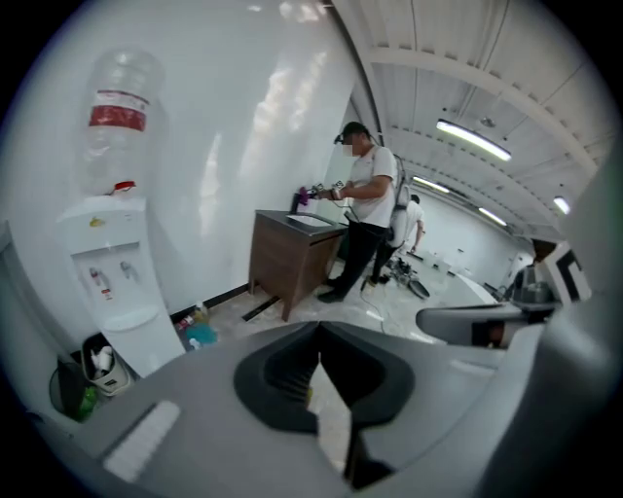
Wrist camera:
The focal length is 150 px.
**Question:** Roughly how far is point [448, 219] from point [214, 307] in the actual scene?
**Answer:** approx 509.4 centimeters

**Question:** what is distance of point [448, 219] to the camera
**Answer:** Maybe 314.8 centimeters.

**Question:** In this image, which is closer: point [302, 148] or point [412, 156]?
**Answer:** Point [302, 148] is closer.

